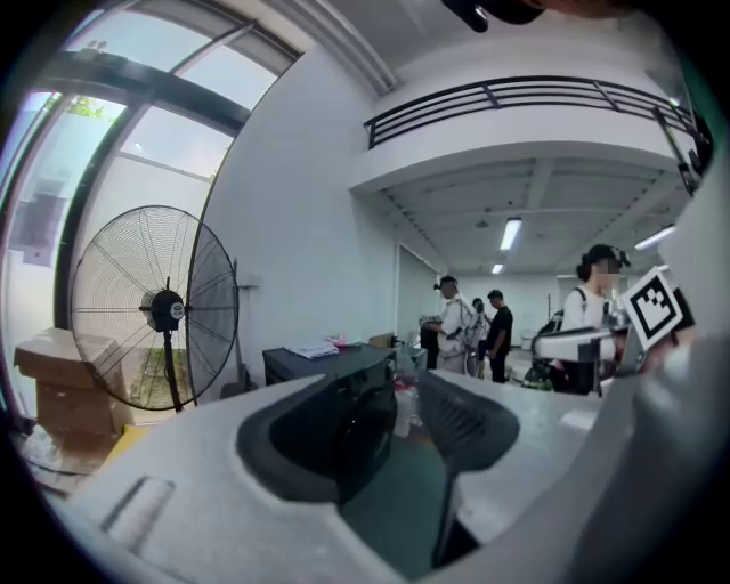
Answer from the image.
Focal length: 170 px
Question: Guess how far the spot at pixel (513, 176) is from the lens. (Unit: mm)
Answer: It's roughly 1360 millimeters from the lens.

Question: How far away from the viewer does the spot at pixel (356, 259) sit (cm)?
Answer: That's 184.0 centimeters.

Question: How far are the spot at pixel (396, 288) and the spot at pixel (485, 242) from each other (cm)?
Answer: It comes to 236.5 centimeters.

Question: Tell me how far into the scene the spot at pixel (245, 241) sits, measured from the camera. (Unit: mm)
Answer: I'd estimate 935 millimeters.

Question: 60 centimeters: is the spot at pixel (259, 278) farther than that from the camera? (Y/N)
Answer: Y

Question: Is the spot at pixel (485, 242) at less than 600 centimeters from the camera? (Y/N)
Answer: Y

